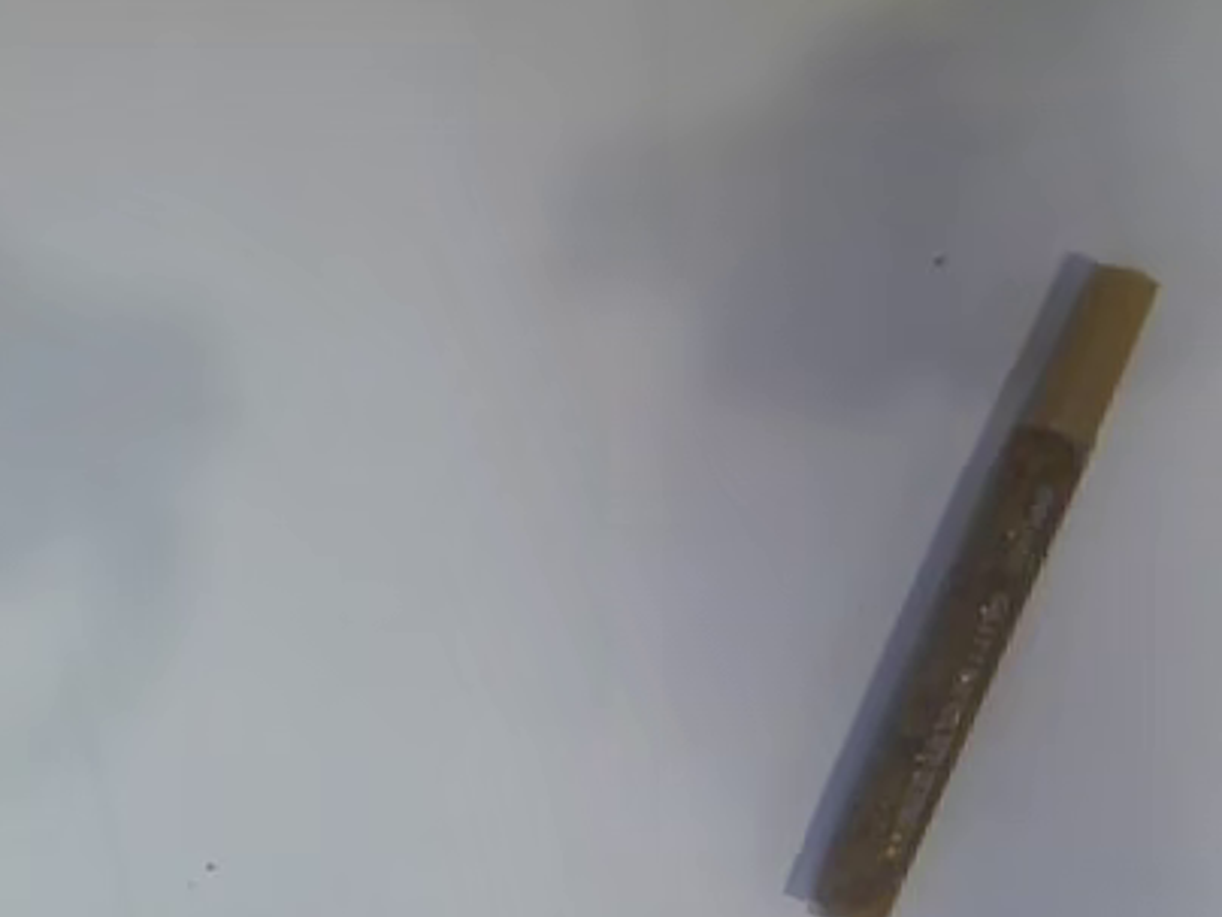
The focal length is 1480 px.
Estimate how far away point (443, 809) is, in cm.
27.7
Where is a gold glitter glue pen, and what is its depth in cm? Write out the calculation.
Pixel: (1039, 467)
Edge pixels: (943, 578), (1021, 611)
Size in the image = √((1021 - 943)² + (611 - 578)²) = 85 px
Physical size ≈ 1.5 cm
Distance from the camera = focal length · physical size / size in the image = 1480 · 1.5 / 85 = 26.1 cm
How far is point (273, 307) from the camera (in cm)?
26.3
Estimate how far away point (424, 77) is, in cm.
26.1
